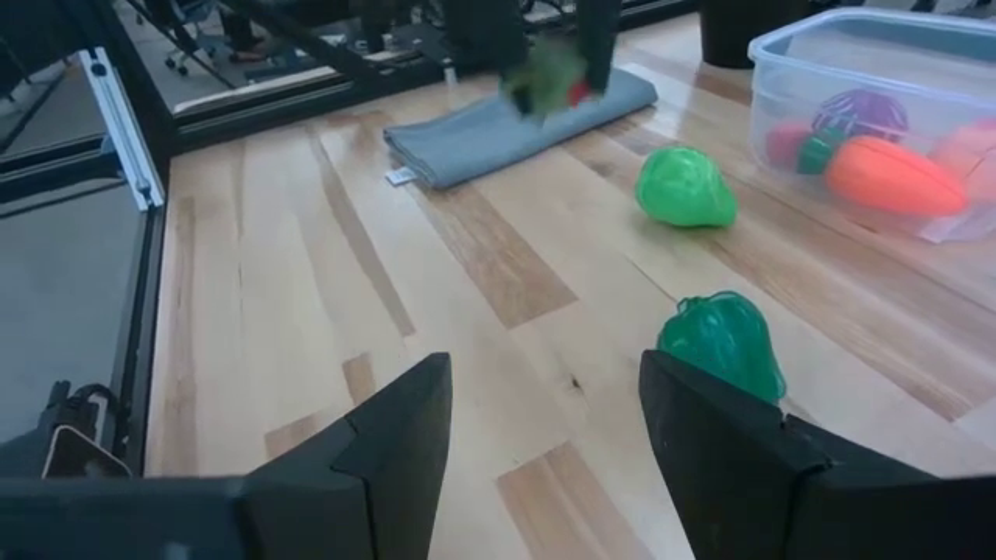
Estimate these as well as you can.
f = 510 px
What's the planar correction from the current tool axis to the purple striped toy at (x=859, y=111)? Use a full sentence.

The in-plane displacement from the gripper axis to the purple striped toy at (x=859, y=111) amounts to 19.4 cm right and 4.7 cm up.

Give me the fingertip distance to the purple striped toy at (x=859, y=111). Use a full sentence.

The purple striped toy at (x=859, y=111) is located 28.7 cm from the end effector's fingertips.

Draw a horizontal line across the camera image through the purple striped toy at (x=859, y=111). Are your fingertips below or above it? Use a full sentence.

In the camera image, the fingertips are below the purple striped toy at (x=859, y=111).

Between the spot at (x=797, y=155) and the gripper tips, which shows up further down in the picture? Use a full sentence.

In the picture, the gripper tips appear further down.

